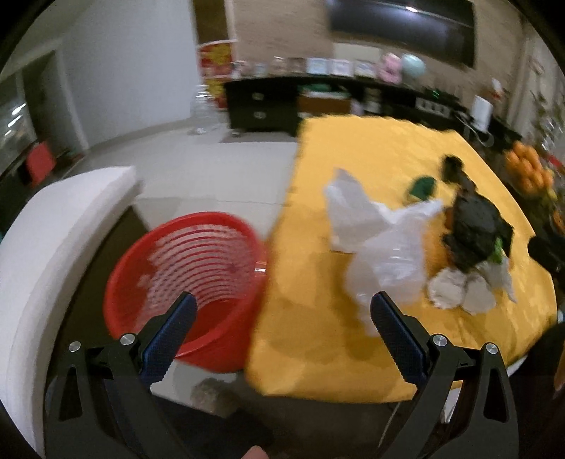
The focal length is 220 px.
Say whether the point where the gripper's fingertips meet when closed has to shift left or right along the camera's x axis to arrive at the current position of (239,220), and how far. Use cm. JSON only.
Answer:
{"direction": "left", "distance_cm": 5.3}

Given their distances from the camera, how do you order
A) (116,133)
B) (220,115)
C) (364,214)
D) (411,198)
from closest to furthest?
(364,214) < (411,198) < (220,115) < (116,133)

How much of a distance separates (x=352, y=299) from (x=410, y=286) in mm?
59

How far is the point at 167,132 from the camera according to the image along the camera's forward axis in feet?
6.04

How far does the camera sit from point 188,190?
1.06 metres

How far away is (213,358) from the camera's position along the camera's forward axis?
0.622ft

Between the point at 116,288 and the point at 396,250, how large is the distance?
0.31 meters

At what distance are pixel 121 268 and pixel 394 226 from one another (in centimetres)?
31.5

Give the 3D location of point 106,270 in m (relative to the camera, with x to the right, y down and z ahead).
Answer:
(-0.424, 0.084, 0.394)

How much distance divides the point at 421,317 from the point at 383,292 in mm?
128

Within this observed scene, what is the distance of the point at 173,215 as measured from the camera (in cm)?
92.7

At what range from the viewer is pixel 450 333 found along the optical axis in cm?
15.8

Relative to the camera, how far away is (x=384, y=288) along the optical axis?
160 mm

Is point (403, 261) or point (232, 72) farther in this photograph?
point (232, 72)

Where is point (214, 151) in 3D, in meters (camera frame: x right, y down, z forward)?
(-0.462, -0.567, 1.350)

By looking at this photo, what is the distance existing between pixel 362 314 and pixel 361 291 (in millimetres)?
22

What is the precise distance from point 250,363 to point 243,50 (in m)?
1.97

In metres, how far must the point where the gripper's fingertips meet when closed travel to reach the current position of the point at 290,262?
0.11

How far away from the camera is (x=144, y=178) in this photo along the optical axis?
4.077ft

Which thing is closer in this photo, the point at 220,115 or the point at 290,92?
the point at 290,92

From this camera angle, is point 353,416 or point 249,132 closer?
point 353,416

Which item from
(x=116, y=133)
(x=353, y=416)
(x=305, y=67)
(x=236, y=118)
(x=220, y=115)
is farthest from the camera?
(x=116, y=133)

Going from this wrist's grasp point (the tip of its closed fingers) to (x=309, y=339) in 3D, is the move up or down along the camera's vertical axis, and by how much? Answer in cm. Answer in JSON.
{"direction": "down", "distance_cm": 5.8}

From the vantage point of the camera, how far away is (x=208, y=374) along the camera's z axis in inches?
18.44

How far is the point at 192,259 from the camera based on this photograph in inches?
12.83

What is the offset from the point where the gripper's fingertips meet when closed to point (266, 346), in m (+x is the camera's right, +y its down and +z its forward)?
(-0.014, 0.064, 0.044)

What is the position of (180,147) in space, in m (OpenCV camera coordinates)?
(-0.814, -0.698, 1.502)
